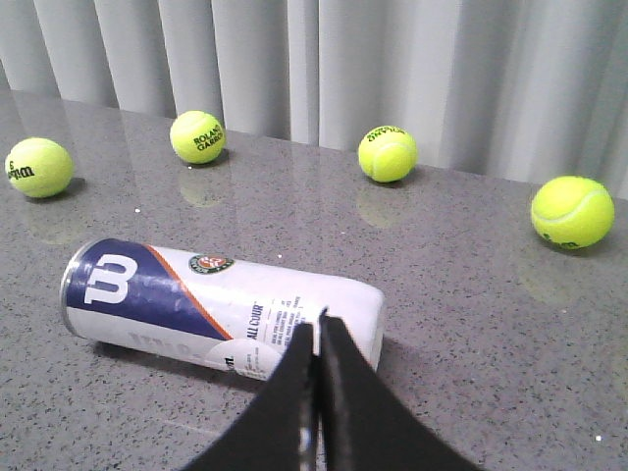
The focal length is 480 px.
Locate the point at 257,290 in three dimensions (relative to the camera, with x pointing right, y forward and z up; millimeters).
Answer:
(-32, 291, -40)

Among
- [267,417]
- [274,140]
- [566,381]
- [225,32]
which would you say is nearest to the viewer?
[267,417]

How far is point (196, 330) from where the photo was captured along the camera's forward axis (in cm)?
29.3

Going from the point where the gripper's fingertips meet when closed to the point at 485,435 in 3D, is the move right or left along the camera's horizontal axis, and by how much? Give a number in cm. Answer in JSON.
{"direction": "right", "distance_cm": 10.2}

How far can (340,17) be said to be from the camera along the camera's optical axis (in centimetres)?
58.4

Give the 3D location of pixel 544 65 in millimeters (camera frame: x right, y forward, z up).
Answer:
(255, 533, 174)

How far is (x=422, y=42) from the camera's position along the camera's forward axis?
22.48 inches

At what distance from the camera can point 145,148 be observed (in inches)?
27.17

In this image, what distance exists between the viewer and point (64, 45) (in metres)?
0.846

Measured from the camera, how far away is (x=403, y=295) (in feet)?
1.333

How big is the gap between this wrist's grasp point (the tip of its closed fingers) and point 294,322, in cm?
16.4

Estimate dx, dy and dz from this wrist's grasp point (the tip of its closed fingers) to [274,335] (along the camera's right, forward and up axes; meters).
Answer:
(-0.024, 0.163, -0.032)

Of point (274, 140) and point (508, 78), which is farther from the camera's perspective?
point (274, 140)

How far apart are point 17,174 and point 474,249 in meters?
0.481

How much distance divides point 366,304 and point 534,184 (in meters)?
0.387

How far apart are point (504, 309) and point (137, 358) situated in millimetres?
284

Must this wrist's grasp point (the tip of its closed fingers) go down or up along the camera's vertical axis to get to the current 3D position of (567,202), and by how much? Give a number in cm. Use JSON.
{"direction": "up", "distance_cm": 5.1}

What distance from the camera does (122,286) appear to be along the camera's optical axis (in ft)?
1.015

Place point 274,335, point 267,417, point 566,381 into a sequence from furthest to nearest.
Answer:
point 566,381, point 274,335, point 267,417

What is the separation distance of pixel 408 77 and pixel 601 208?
0.277 m

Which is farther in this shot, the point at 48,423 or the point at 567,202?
the point at 567,202

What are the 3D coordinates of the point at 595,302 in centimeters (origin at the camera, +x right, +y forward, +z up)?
(23.1, 39.6, -6.4)

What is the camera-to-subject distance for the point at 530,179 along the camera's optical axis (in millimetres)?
592

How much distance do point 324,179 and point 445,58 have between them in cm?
19.8

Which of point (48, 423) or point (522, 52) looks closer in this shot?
point (48, 423)

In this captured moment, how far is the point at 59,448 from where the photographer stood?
28.9 centimetres

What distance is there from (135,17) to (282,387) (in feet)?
2.579
